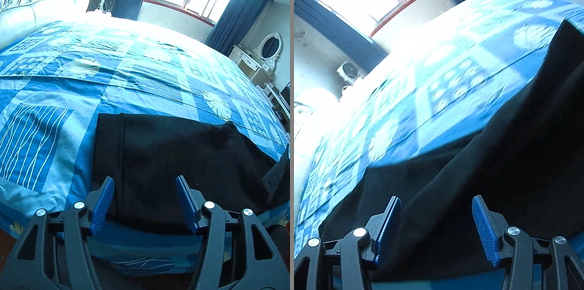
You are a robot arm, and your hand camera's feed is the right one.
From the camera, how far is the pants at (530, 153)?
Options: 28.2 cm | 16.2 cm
16.2 cm
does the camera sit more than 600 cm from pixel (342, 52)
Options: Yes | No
No
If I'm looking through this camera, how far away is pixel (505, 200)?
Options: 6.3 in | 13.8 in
6.3 in
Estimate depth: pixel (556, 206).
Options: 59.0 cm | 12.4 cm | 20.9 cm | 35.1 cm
12.4 cm
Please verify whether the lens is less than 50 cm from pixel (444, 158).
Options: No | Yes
Yes
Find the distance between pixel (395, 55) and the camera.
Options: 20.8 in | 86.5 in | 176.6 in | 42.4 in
42.4 in
